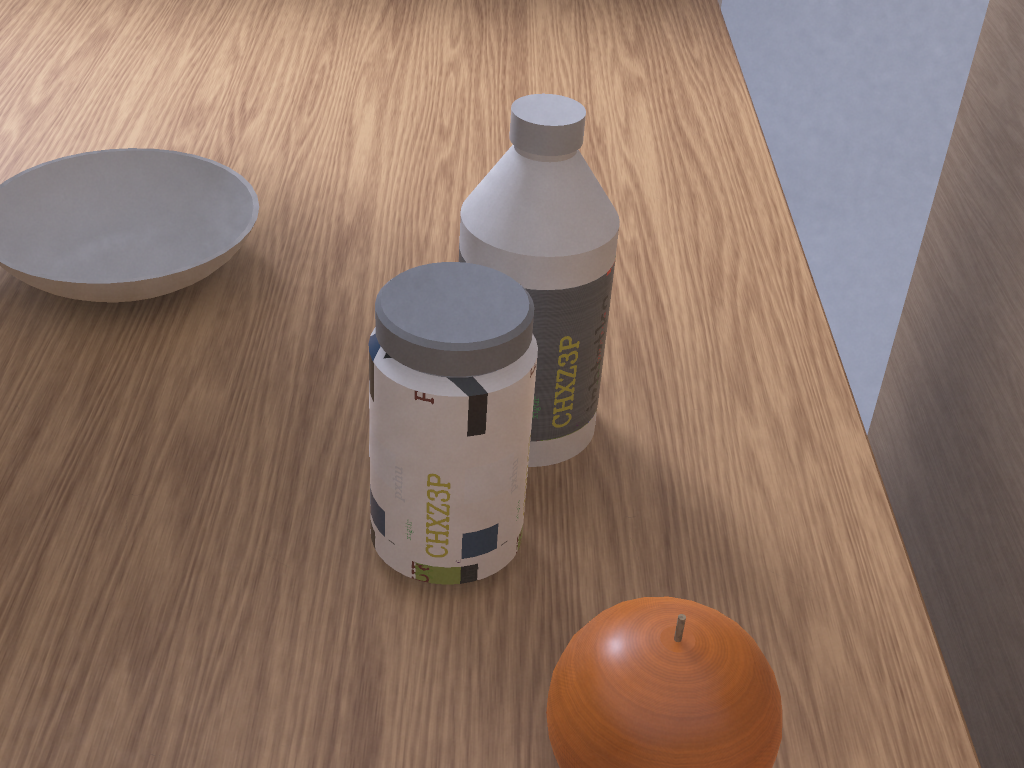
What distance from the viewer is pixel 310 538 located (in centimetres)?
54.3

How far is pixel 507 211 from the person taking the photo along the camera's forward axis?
0.525 meters

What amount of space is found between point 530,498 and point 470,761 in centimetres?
14.2

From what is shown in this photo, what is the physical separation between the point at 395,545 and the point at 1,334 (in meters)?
0.262

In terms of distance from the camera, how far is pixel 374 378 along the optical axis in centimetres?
48.0

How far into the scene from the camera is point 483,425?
0.473 meters

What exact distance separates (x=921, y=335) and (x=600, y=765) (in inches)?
36.98

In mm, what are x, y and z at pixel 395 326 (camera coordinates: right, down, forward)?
(-41, -20, 460)

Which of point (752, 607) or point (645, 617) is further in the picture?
point (752, 607)

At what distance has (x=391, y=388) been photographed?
471mm

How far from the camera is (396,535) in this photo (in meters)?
0.511

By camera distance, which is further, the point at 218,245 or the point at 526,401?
the point at 218,245

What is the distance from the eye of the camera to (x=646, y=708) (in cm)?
39.9

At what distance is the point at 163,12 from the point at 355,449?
54.8cm

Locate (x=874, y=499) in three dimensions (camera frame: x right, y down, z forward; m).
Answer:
(0.162, 0.052, 0.584)

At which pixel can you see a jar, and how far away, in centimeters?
[450,420], 46.9 centimeters

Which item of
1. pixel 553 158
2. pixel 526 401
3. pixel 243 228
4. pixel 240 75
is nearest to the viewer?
pixel 526 401

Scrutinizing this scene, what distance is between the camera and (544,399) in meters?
0.566
